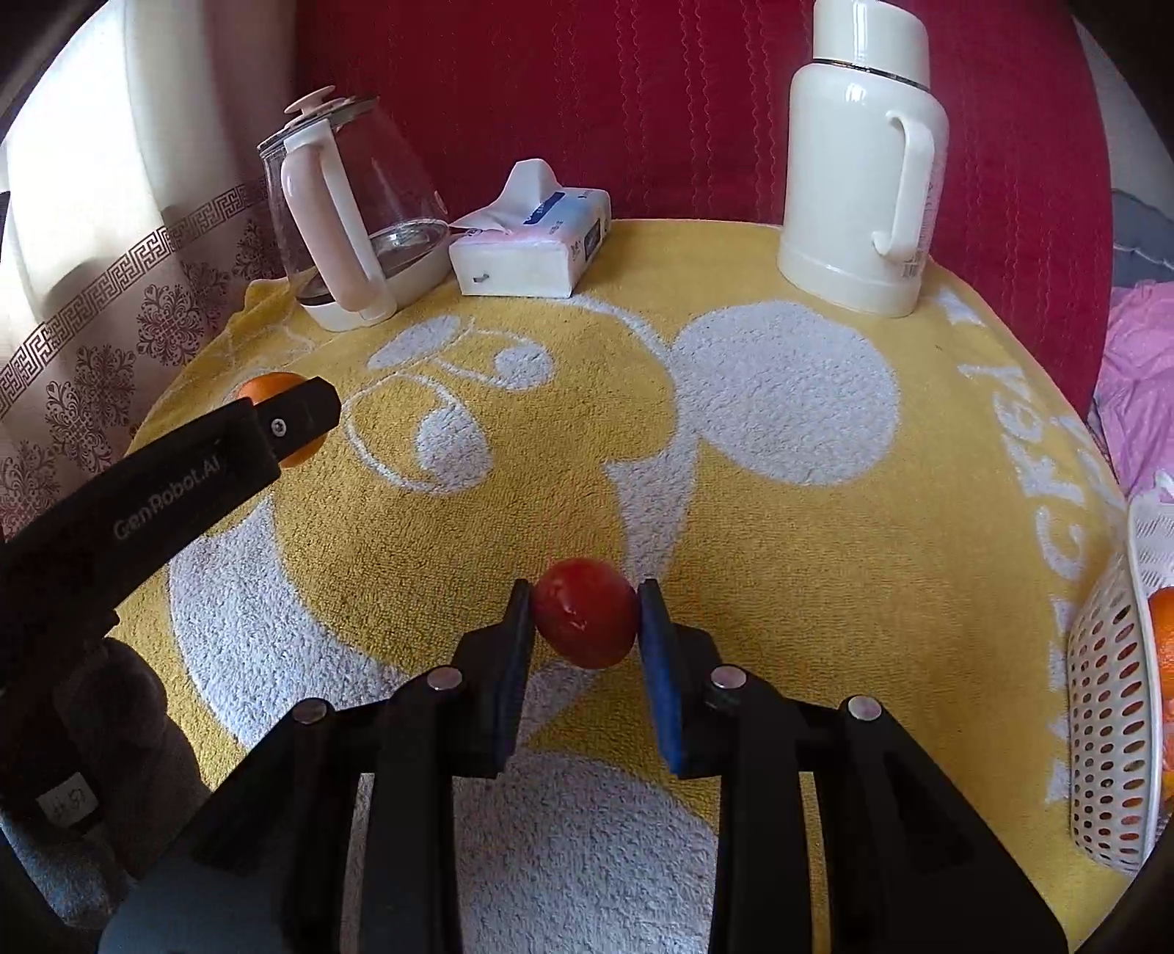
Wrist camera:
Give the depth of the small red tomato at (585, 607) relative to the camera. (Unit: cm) 10.5 cm
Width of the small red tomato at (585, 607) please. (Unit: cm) 2.9 cm
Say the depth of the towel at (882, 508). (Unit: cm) 16.5 cm
